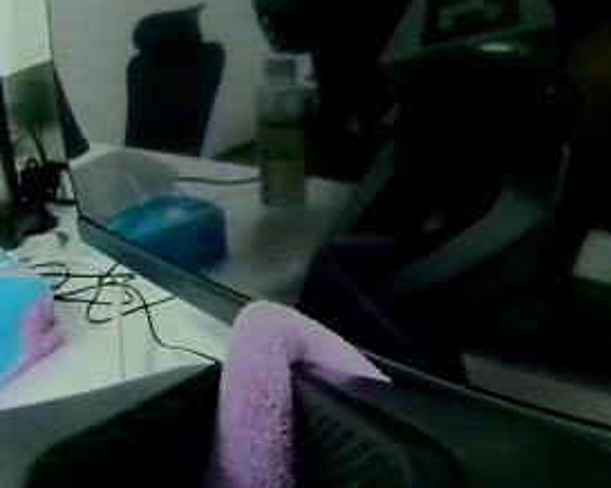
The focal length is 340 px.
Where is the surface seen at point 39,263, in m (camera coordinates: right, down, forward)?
(-0.323, 0.032, 0.342)

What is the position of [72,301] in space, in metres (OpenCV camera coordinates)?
(-0.237, 0.066, 0.302)

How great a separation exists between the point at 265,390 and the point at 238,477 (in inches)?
1.02

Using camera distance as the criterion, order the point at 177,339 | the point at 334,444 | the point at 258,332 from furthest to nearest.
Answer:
the point at 177,339 > the point at 258,332 > the point at 334,444

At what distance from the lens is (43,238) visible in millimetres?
388

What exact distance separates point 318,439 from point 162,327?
0.244m

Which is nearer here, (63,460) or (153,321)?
(63,460)

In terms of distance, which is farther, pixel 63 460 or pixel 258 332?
pixel 258 332

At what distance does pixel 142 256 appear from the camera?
0.587ft

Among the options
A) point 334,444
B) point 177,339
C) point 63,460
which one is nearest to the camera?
point 63,460

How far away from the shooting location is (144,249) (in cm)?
17.7

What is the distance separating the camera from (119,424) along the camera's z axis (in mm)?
62

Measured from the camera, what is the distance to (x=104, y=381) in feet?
0.747

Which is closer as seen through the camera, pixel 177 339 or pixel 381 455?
pixel 381 455

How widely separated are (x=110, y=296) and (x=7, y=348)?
0.126 metres

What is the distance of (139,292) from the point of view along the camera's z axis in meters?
0.332

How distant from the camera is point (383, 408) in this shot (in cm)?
7.1

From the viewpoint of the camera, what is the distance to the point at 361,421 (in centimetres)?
7.2

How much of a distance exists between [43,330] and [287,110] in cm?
26.6

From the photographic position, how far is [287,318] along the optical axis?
4.41 inches

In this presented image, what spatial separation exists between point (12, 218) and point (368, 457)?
0.513 metres

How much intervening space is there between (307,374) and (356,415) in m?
0.028

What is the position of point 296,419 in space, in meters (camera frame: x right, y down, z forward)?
(-0.002, 0.052, 0.097)
